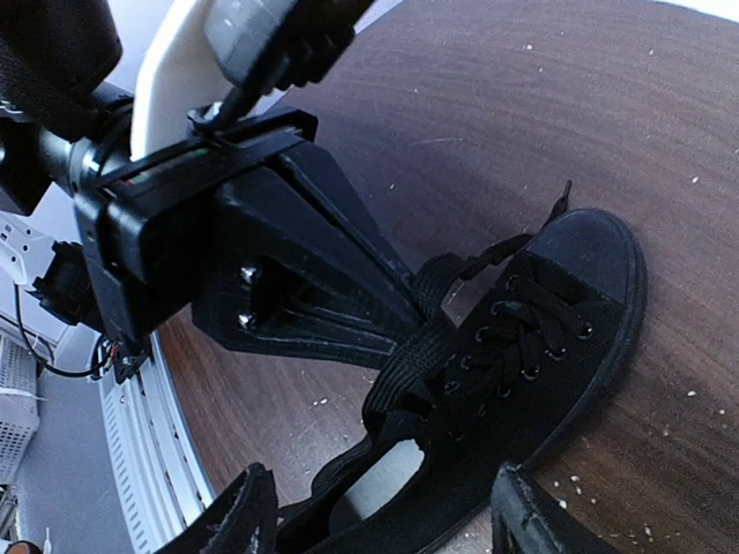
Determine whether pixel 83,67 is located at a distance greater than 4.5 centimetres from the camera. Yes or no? yes
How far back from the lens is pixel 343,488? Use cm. 19.1 centimetres
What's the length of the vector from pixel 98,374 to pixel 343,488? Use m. 0.440 metres
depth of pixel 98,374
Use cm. 43.6 centimetres
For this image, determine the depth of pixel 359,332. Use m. 0.125 metres
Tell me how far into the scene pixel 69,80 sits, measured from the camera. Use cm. 9.6 centimetres
